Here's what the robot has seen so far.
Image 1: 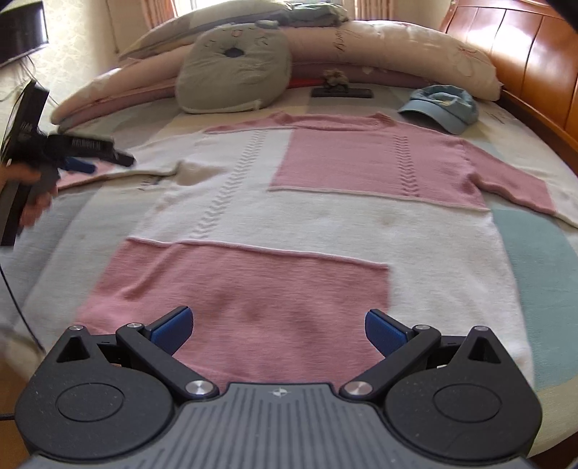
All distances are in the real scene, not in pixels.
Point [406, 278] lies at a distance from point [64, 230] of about 0.470 m.
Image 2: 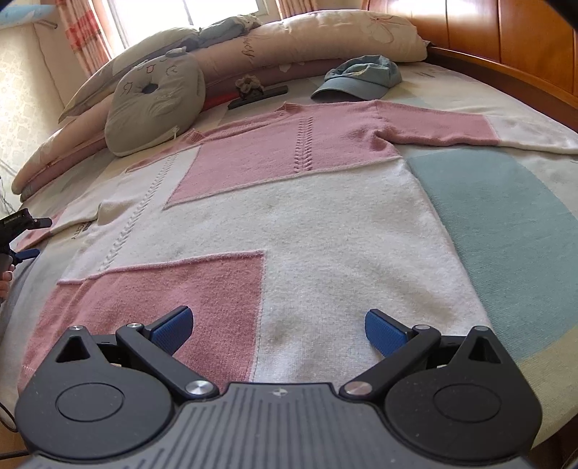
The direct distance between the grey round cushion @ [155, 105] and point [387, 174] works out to 0.592 m.
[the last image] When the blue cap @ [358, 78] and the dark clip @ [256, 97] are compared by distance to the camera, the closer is the blue cap.
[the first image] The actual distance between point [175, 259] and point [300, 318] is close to 0.139 m.
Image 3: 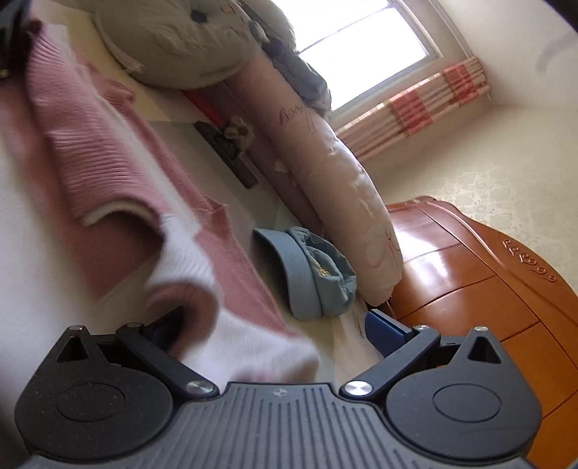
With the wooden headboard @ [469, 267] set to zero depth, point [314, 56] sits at 1.182 m.
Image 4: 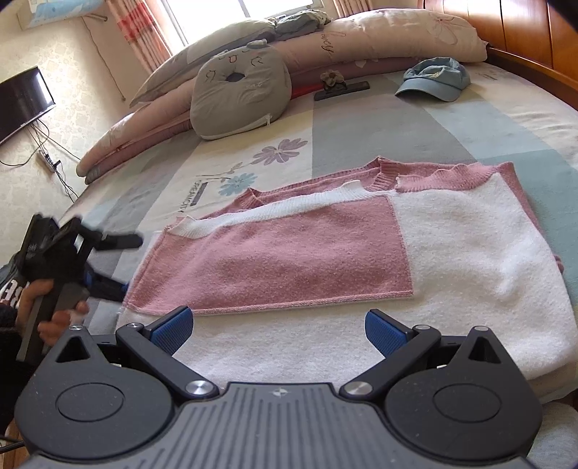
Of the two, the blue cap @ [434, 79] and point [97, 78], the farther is point [97, 78].
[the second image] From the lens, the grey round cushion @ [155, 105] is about 0.553 m away.
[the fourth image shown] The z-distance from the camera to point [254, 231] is 0.302 m.
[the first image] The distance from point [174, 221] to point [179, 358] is 0.171 m.
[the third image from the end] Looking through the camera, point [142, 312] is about 0.200 m away.
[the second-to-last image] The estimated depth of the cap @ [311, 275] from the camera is 0.375 m.
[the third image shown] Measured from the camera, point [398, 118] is 1.934 m away.
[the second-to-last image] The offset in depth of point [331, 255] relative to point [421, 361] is 0.432 m.
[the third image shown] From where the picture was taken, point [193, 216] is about 0.250 m away.
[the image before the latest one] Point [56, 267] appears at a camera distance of 0.108 m.
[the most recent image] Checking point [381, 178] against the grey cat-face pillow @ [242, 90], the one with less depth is point [381, 178].
